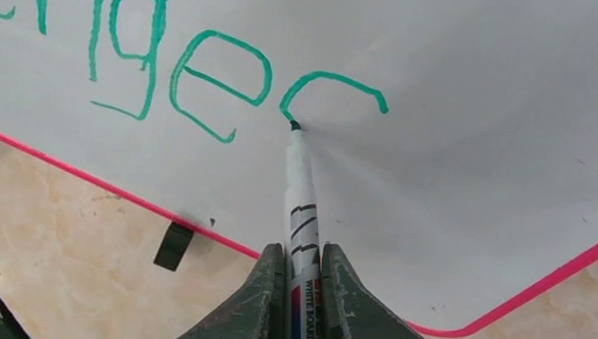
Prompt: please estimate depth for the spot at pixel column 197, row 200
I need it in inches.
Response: 9.4

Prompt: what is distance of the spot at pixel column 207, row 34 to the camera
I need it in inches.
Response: 6.6

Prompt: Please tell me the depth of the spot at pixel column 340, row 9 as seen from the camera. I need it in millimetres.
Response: 146

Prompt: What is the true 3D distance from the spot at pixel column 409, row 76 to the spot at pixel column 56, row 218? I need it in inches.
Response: 9.3

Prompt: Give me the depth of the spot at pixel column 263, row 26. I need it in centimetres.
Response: 15.9

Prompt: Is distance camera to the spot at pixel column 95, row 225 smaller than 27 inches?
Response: yes

